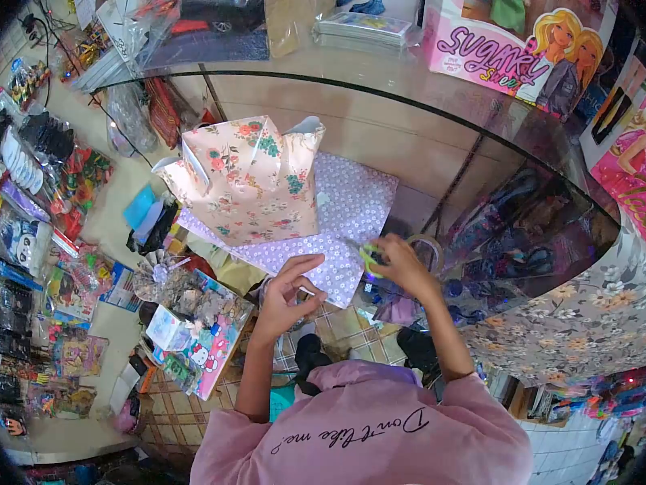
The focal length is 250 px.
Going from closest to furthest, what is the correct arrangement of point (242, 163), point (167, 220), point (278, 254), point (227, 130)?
point (227, 130) < point (242, 163) < point (278, 254) < point (167, 220)

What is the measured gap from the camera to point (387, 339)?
1381mm

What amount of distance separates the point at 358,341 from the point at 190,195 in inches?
50.95

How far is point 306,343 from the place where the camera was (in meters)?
1.36

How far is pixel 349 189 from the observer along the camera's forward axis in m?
0.57

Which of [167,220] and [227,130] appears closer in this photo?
[227,130]

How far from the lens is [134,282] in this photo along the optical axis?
2.343 ft

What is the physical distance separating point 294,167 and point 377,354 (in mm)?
1334

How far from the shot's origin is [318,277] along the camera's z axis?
0.51 m

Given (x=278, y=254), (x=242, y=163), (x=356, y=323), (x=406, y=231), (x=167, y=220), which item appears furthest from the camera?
(x=356, y=323)

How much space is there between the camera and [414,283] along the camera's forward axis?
362 mm

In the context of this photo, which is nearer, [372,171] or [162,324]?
[372,171]

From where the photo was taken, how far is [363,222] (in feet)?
1.78

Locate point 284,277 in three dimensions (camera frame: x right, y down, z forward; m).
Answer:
(-0.053, 0.048, 0.340)

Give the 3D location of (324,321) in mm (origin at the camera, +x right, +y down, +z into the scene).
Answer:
(8, 468, 1426)

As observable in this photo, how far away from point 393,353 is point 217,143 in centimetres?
144.3

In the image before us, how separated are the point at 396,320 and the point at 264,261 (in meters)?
0.53

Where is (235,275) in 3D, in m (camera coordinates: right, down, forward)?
(-0.386, 0.146, 1.040)

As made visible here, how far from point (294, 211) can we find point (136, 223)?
3.704 ft

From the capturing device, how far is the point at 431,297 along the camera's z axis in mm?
355

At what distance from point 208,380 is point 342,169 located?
97.7cm

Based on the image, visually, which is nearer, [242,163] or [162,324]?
[242,163]

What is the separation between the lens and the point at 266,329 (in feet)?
1.09
